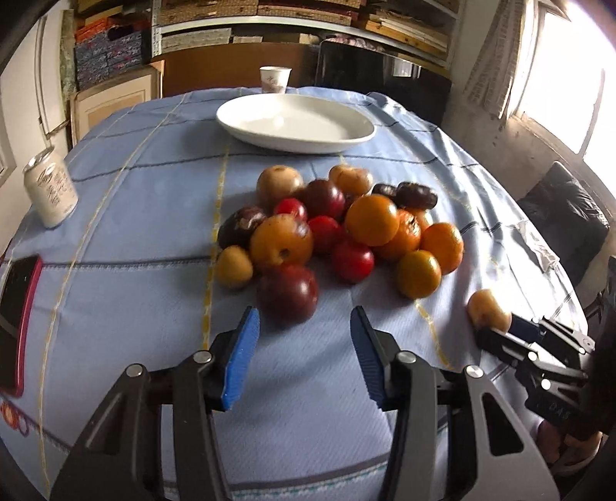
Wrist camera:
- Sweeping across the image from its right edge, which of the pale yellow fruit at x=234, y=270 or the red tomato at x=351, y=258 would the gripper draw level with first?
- the red tomato
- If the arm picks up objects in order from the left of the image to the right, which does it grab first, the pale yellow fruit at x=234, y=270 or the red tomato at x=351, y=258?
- the pale yellow fruit
